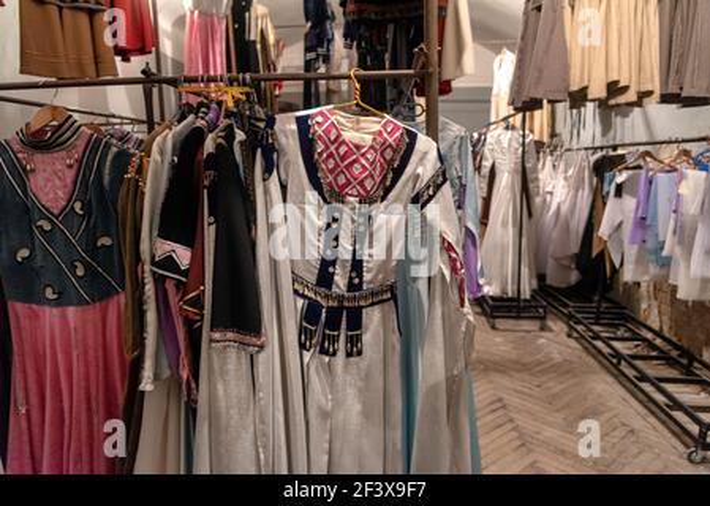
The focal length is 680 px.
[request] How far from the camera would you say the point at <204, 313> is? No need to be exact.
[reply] 1.9 metres
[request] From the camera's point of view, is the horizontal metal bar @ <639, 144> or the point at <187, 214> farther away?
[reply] the horizontal metal bar @ <639, 144>
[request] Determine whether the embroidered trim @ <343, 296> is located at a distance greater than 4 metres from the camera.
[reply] no
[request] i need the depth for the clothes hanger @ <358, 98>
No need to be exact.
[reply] 2.1 metres
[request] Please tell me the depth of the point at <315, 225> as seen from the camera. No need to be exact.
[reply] 2.1 metres
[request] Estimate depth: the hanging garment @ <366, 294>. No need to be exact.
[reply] 2.1 metres
